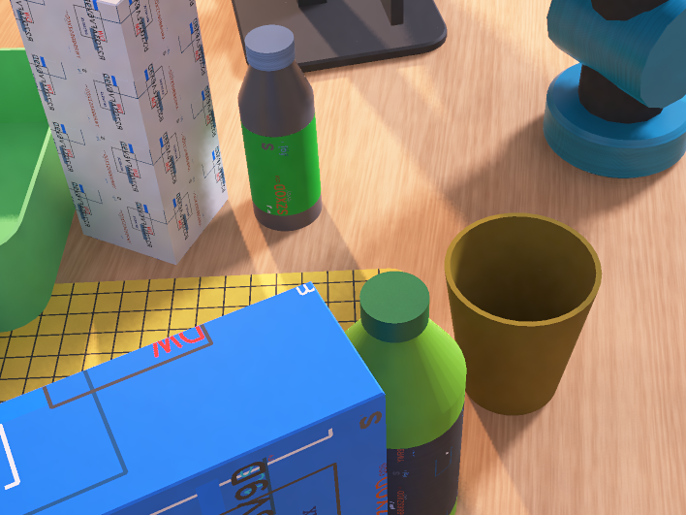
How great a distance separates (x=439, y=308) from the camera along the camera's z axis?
2.142ft

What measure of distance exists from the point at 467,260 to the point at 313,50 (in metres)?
0.33

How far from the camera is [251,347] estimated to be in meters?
0.38

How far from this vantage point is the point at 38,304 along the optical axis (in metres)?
0.66

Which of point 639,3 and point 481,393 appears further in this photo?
point 639,3

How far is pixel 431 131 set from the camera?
775 mm

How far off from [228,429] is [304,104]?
327mm

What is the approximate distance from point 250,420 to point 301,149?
33.0cm

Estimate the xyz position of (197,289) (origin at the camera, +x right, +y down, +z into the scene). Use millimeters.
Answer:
(-96, 21, 673)

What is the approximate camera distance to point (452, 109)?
2.602 ft

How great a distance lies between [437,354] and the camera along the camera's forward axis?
1.492 feet

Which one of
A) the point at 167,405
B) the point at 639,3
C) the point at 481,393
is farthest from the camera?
the point at 639,3

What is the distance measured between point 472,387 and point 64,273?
0.29 metres

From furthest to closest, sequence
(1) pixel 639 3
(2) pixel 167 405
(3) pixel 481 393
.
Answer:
(1) pixel 639 3
(3) pixel 481 393
(2) pixel 167 405

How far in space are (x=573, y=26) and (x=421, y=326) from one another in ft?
1.09

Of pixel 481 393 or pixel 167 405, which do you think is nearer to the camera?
pixel 167 405

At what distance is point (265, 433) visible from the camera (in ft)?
1.16

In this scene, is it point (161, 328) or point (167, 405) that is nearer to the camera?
point (167, 405)

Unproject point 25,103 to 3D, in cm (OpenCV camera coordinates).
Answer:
(-24.4, -11.8, 78.5)

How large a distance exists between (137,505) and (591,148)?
475 millimetres

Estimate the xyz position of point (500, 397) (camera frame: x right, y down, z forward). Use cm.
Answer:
(8.9, 7.9, 57.9)

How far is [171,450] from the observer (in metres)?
0.35

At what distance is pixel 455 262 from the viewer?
1.852ft
